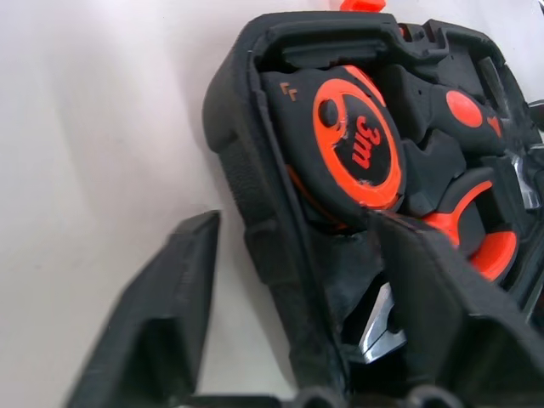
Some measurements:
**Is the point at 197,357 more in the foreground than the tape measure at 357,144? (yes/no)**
yes

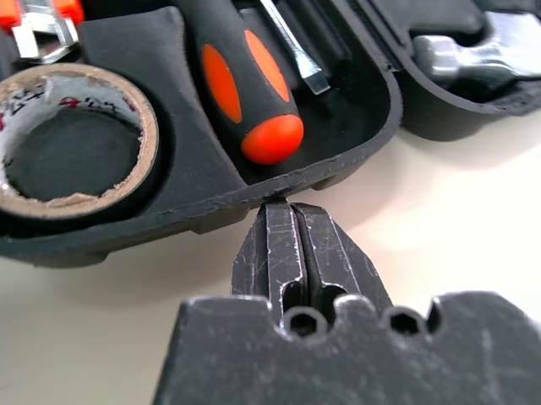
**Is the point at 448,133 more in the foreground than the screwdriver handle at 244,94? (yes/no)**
no

